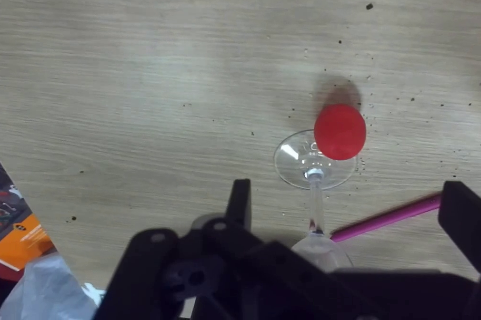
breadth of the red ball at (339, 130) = 39 millimeters
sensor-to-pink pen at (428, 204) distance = 353 millimeters
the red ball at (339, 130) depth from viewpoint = 262 millimeters
